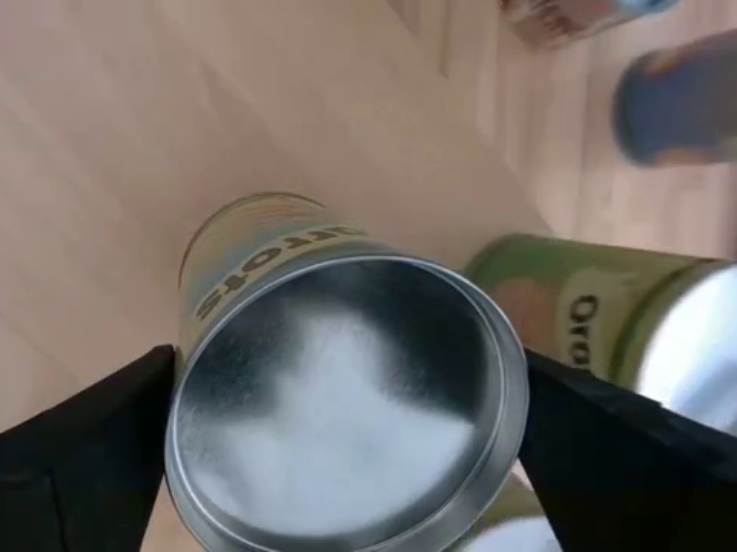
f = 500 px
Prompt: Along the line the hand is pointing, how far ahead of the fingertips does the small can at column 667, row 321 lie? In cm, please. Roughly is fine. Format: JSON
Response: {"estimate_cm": 3}

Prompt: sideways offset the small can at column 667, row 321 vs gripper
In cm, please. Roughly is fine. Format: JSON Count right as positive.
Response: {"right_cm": 9}

